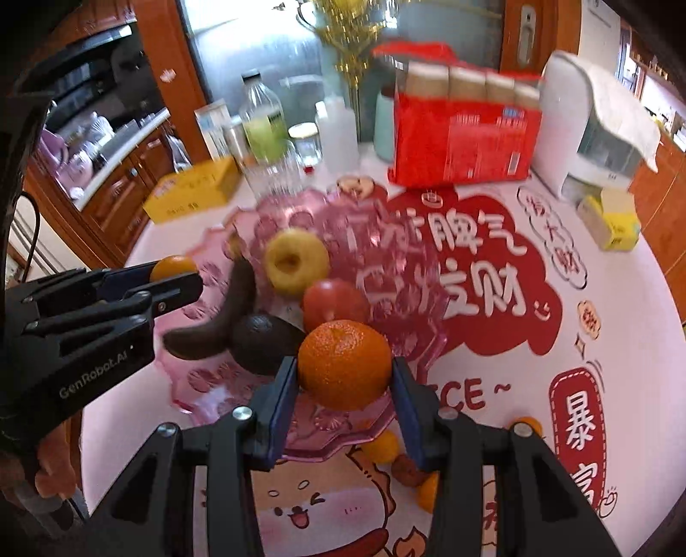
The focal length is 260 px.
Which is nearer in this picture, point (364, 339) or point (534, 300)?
point (364, 339)

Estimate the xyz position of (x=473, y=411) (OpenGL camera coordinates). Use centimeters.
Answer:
(12.4, -11.3, -21.3)

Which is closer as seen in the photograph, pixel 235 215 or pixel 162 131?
pixel 235 215

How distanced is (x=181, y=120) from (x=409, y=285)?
56.0 centimetres

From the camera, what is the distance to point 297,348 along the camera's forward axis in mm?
223

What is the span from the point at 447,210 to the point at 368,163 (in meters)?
0.18

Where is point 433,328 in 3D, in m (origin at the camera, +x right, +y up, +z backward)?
(0.068, -0.026, -0.192)

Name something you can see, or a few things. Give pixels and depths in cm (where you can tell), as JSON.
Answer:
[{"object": "blackened banana", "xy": [234, 308], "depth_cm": 24.2}, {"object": "red carton", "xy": [464, 144], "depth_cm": 30.7}, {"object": "dimpled mandarin", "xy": [345, 364], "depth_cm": 10.3}, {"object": "printed tablecloth", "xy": [570, 342]}, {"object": "white appliance", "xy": [587, 128]}]

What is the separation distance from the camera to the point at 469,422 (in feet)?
0.22

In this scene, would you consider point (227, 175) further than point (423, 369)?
Yes

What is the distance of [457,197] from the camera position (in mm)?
366

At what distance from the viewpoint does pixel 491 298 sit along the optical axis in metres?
0.27

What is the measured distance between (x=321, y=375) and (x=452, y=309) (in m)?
0.21

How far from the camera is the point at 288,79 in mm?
373

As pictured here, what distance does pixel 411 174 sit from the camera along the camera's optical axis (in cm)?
35.4

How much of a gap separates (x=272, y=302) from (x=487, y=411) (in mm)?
260

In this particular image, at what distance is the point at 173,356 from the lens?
0.660ft

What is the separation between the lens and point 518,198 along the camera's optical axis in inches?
14.26
